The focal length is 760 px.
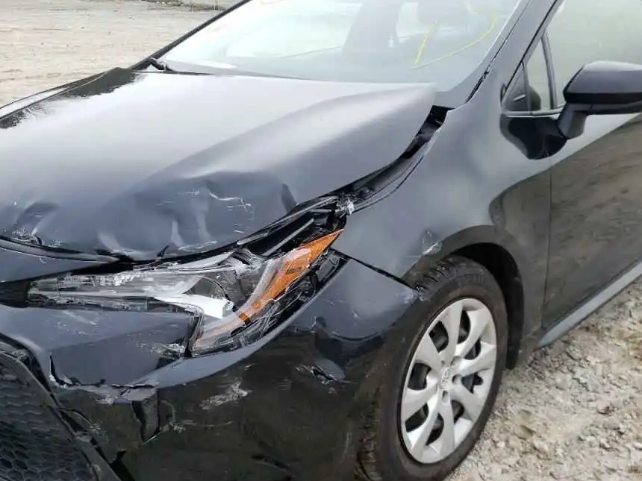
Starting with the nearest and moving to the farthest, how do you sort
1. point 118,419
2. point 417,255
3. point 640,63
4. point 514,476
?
point 118,419 < point 417,255 < point 514,476 < point 640,63

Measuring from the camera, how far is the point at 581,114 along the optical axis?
2.52 metres

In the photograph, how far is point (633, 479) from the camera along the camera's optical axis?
244 centimetres

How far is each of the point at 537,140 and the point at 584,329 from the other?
50.1 inches

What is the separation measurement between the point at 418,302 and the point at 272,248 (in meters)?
0.44

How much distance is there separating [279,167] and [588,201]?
4.38 feet

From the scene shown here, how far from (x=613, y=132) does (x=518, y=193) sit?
0.72m

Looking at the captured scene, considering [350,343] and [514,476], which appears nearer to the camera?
[350,343]

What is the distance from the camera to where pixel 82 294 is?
1.77m

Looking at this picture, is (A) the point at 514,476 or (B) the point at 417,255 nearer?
(B) the point at 417,255

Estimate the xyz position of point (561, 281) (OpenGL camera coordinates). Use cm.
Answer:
(86, -15, -272)

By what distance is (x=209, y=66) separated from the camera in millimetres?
3004

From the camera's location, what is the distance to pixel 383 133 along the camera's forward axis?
218 cm

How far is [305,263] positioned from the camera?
1854 millimetres

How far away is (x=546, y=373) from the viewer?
10.1ft

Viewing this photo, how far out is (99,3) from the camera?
2550 centimetres

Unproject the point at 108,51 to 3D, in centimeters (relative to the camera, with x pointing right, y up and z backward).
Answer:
(-345, 308, -1243)

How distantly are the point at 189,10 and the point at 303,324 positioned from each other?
70.9 ft

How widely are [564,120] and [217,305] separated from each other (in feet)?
4.62

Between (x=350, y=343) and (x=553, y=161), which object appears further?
(x=553, y=161)

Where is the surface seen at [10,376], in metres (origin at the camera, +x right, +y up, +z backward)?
(-0.72, -0.32, -1.77)

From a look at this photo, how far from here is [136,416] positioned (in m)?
1.71

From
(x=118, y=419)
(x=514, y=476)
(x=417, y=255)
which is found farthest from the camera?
(x=514, y=476)
